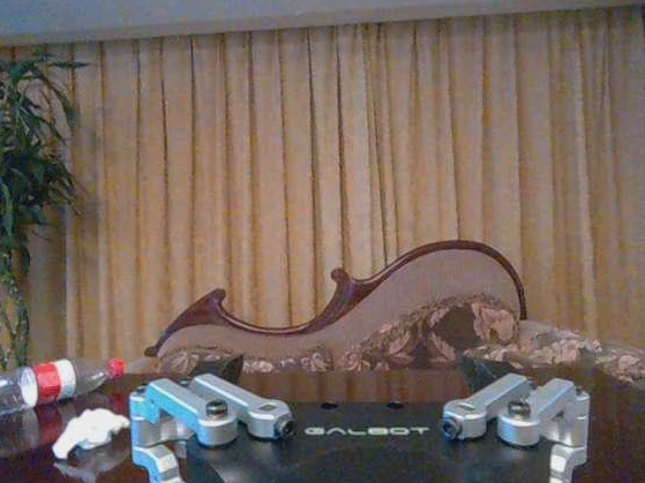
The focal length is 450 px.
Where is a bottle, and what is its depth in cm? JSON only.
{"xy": [20, 389], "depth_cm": 66.3}
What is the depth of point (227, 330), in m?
2.04
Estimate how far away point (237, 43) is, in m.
2.61
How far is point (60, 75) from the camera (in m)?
2.66
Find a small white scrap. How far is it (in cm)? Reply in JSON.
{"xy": [92, 429], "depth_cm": 53.1}
